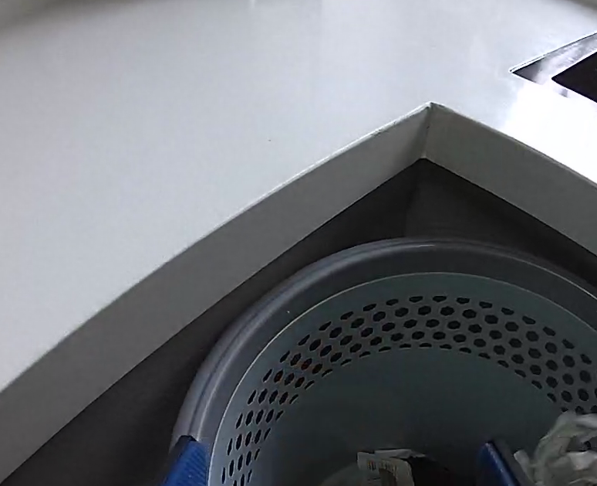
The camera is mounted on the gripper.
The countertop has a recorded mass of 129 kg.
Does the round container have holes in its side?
Yes, it does
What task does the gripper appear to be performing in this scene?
Reaching into or over a basket
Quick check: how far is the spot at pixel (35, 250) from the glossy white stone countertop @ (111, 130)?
roughly 8.8 cm
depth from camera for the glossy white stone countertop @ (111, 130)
roughly 22.9 cm
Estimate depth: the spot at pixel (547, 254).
roughly 24.3 cm
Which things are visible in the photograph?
A white countertop, a grey perforated basket holding some crumpled items, blue-tipped gripper fingers, and part of a dark recessed object are visible.
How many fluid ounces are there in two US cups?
There are 16 US fluid ounces in two US cups.
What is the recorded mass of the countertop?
129 kg
